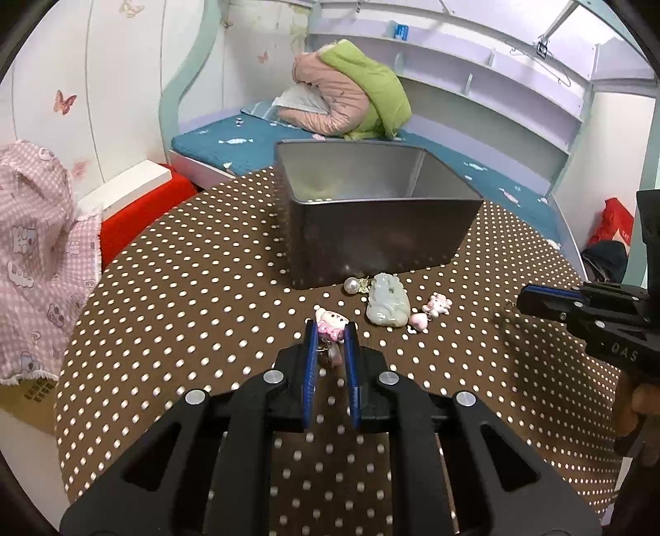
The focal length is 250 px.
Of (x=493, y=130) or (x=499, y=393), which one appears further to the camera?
(x=493, y=130)

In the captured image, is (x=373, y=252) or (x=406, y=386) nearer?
(x=406, y=386)

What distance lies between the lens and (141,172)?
0.870m

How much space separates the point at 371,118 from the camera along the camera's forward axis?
3.669 ft

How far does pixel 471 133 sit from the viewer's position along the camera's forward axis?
4.087ft

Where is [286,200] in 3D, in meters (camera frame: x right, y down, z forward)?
(-0.024, -0.036, 0.136)

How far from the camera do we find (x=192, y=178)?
1.031 m

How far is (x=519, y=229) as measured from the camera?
0.275 m

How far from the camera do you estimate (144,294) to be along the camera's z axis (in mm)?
146

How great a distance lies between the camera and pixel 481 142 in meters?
1.242

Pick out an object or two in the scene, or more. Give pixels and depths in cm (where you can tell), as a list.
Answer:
- loose pearl [351,285]: 16.7 cm
- dark metal tin [371,231]: 14.8 cm
- pink checked cloth [37,248]
- heart [418,321]: 15.2 cm
- pink cartoon charm [330,326]: 12.9 cm
- pale green jade pendant [387,302]: 16.2 cm

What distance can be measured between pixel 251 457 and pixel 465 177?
133.8cm

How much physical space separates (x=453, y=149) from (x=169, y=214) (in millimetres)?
1671

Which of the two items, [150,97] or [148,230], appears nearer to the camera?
[148,230]

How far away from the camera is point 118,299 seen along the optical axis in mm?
138

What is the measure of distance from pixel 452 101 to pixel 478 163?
0.422 m

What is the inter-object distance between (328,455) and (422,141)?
1.641 m

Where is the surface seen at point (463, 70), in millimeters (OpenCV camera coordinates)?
(781, -1145, 994)
